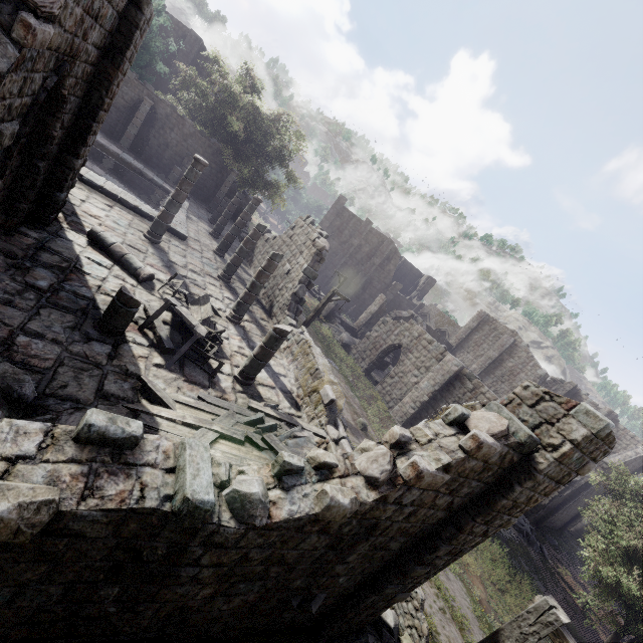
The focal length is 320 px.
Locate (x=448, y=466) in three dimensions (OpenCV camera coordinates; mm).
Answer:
(1912, 2184, 4836)

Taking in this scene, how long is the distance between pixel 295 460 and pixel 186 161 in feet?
93.3

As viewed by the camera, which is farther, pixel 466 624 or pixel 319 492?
pixel 466 624

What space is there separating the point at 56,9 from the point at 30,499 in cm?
645

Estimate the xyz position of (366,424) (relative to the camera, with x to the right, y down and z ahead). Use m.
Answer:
(2.39, 5.50, 17.17)

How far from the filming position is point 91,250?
998 centimetres

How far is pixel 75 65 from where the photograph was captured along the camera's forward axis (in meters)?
6.80

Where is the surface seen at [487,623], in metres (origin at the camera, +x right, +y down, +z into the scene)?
(5.85, 10.62, 11.30)

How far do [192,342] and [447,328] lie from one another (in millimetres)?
41821

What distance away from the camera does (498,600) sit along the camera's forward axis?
42.7ft

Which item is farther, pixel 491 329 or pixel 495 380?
pixel 491 329

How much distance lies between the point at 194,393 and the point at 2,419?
5.31m

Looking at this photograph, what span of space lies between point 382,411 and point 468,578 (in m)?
9.97

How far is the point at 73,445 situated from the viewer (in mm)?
3098

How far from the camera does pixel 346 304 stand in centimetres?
4988

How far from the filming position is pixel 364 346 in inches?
1079

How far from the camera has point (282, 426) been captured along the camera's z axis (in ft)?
28.1

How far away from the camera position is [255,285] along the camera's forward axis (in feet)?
40.4

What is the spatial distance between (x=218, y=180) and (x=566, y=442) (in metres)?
29.7

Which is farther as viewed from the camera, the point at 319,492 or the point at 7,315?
the point at 7,315

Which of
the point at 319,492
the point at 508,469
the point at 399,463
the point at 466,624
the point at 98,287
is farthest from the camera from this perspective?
the point at 466,624

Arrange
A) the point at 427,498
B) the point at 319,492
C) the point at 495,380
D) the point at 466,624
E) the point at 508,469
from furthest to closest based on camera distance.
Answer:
the point at 495,380 → the point at 466,624 → the point at 508,469 → the point at 427,498 → the point at 319,492

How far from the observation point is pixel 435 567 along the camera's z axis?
21.5 ft
